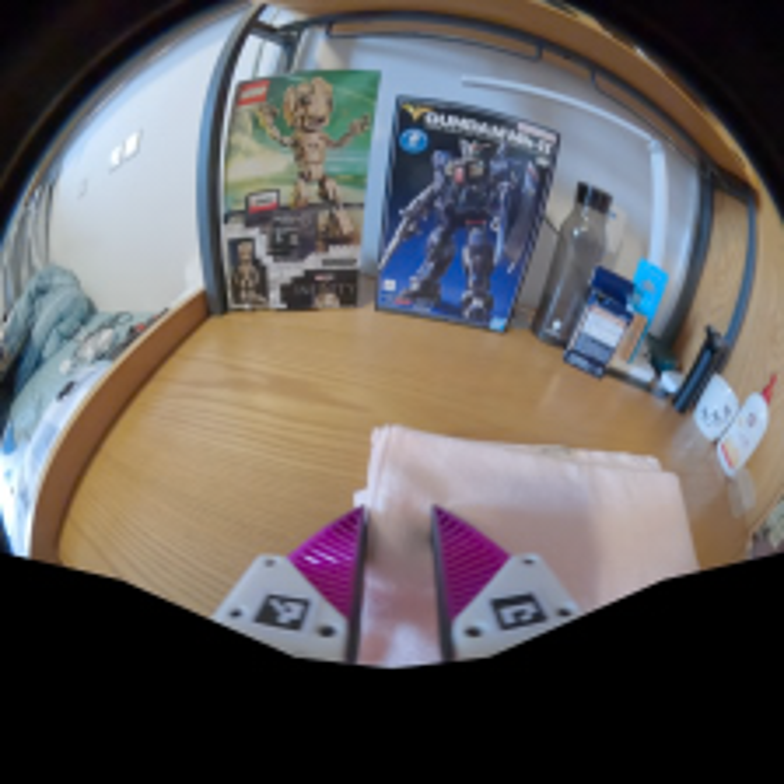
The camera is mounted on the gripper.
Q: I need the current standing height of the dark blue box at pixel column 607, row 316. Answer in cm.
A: Its top is 13.4 centimetres up.
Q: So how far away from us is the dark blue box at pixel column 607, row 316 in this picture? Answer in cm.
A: Somewhere near 31.8 centimetres.
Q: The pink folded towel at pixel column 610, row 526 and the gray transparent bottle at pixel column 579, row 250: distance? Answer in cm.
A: Around 34.6 centimetres, point to point.
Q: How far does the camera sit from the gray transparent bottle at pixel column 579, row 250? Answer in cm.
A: That's 32.9 centimetres.
